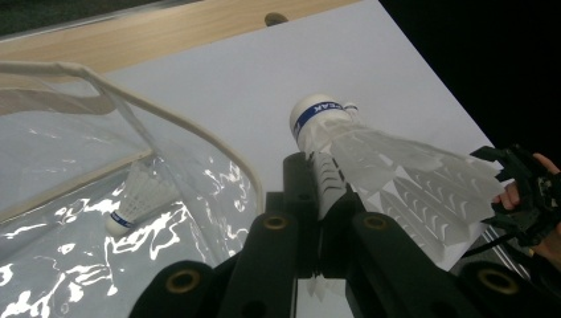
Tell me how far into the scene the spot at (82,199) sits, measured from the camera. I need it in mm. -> 326 mm
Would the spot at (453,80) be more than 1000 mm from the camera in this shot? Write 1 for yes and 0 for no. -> 0
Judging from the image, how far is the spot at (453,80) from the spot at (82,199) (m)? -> 0.70 m
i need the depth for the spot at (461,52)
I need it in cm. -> 66 cm
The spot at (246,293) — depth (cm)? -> 5 cm
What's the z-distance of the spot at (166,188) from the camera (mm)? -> 342 mm
